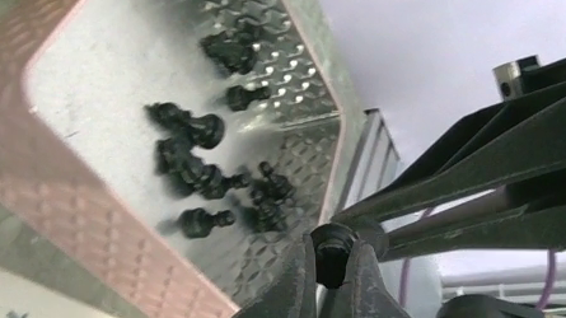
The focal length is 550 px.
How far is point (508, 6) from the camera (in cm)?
48.1
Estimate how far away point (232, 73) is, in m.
0.330
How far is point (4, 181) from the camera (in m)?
0.183
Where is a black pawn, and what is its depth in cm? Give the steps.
Location: (196, 223)
Endpoints: (179, 223), (232, 223)
Size in pixels = 232 − 179 = 53 px
True size ≈ 2.8 cm
Distance from the camera = focal length × true size ÷ size in pixels = 550 × 2.8 ÷ 53 = 29.1 cm
